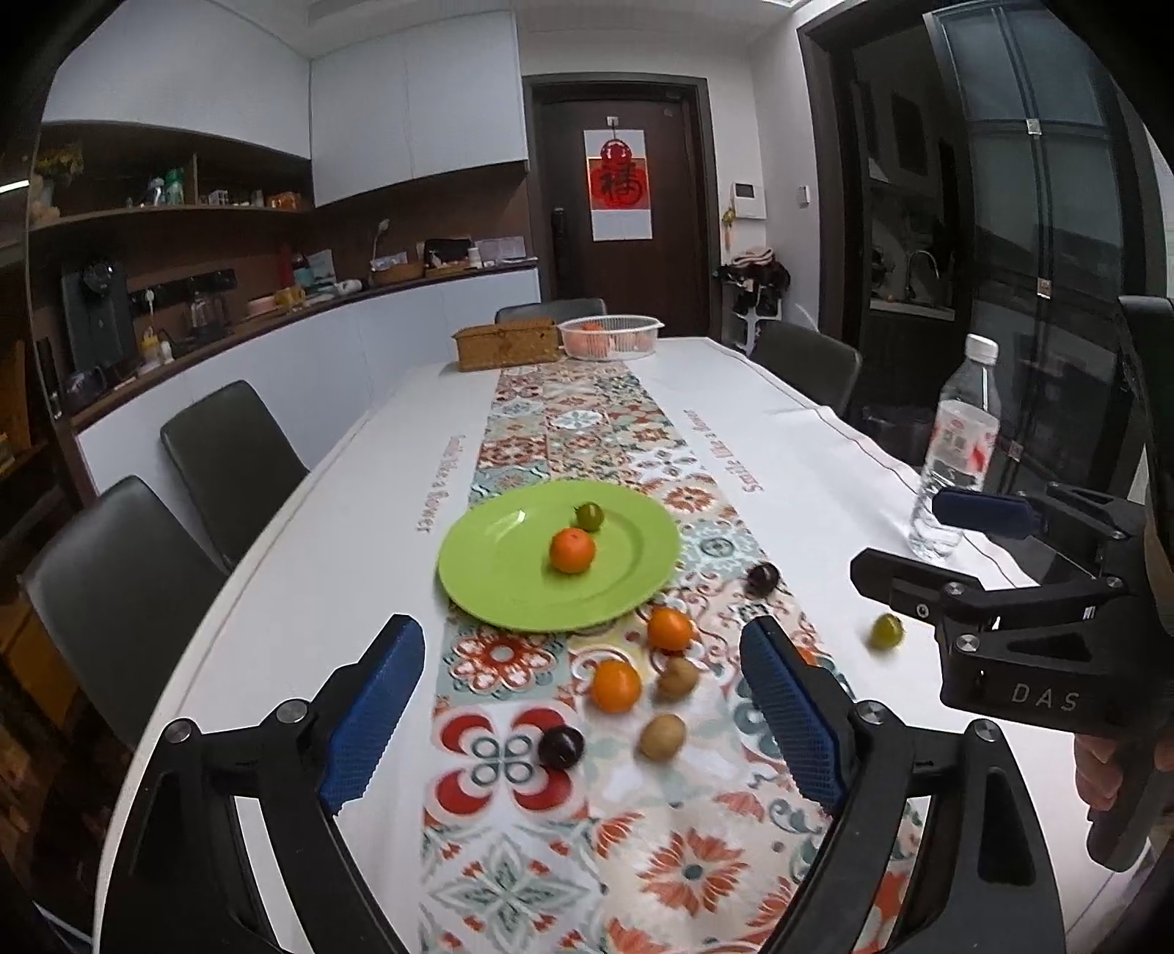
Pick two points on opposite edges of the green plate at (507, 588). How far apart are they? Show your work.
Physical size ≈ 21.8 cm
Edge pixels: (438, 581), (679, 533)
Size in the image = √((679 − 438)² + (581 − 533)²) = 246 px
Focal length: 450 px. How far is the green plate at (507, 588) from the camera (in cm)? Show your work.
Distance = focal length × physical size / size in the image = 450 × 21.8 / 246 = 39.9 cm
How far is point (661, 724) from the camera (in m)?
0.237
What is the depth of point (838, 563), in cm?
37.4
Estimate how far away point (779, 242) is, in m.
1.910
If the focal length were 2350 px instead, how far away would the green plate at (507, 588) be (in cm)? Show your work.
Distance = focal length × physical size / size in the image = 2350 × 21.8 / 246 = 208.3 cm
